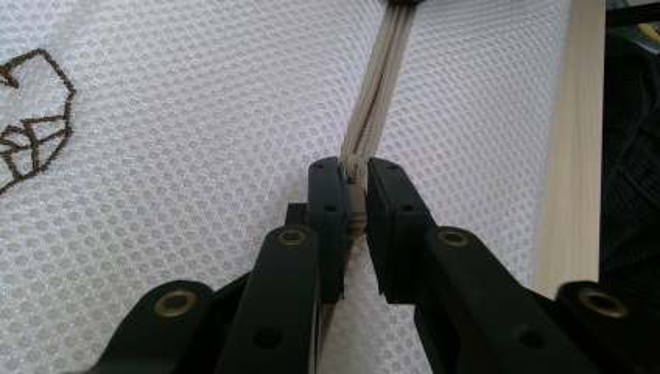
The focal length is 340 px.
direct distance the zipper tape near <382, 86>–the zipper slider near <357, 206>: 6.8 centimetres
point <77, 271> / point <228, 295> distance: 7.0 centimetres
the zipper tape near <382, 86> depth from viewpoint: 14.3 centimetres
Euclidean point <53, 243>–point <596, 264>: 20.7 centimetres
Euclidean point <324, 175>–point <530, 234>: 10.1 centimetres
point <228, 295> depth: 6.7 centimetres
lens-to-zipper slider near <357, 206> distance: 9.8 centimetres
